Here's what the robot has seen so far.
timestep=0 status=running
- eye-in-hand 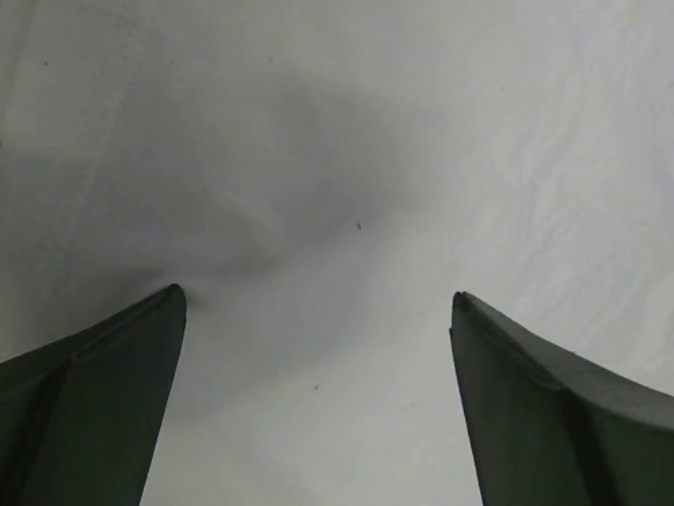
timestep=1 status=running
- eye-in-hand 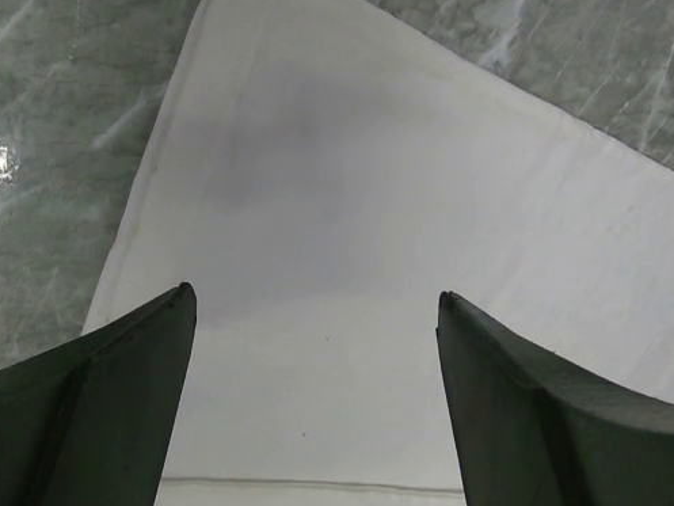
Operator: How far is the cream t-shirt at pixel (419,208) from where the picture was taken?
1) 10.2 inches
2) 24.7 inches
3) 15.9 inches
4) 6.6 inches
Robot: 1
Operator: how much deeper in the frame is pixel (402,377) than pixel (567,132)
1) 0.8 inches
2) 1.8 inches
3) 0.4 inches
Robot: 2
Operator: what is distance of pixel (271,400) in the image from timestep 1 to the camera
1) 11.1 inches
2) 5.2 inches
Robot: 1
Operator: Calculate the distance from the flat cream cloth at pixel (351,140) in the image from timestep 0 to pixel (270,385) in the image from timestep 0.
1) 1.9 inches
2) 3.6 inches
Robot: 2
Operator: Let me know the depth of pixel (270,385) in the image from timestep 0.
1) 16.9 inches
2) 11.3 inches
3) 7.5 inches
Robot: 3
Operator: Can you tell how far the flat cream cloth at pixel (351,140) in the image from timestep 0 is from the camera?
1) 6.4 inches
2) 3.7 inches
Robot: 1
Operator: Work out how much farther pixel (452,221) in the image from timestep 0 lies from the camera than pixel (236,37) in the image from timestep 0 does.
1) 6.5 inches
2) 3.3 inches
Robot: 2
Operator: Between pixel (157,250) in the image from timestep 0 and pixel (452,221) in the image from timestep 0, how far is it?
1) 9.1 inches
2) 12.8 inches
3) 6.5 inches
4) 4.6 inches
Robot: 4
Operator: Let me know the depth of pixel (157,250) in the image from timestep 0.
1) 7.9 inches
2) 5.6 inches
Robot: 2
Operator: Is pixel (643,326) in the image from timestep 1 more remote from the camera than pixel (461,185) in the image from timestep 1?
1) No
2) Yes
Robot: 2
